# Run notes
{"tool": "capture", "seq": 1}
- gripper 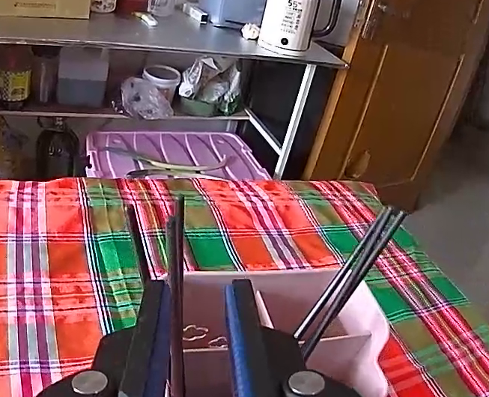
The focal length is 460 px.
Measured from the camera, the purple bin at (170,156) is 1.40 m away.
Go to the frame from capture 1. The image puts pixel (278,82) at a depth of 1.52 m.
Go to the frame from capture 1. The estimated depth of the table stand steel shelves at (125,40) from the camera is 1.04 m.
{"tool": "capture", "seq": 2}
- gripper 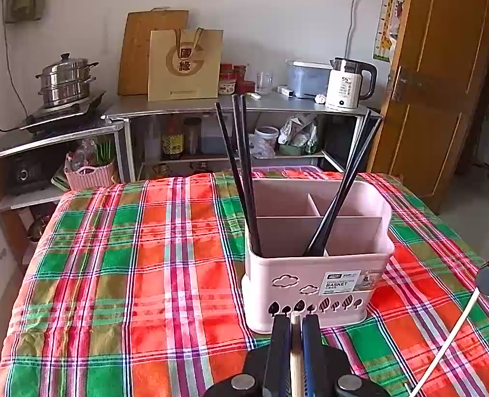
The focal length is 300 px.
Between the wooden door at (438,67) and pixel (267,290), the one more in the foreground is pixel (267,290).
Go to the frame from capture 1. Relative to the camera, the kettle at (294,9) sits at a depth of 1.16 m.
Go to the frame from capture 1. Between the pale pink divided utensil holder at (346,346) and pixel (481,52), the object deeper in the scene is pixel (481,52).
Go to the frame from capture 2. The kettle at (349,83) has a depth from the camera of 1.16 m.
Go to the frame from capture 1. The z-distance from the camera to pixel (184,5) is 1.43 m.
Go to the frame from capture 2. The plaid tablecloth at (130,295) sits 0.34 m from the camera.
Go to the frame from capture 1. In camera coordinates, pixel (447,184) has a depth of 2.59 m.
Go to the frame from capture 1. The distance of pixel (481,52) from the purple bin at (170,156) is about 1.38 m.
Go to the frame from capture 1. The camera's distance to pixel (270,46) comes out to 1.23 m.
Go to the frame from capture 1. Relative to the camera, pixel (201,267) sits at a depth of 0.49 m.
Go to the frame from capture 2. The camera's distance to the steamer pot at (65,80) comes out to 1.03 m.
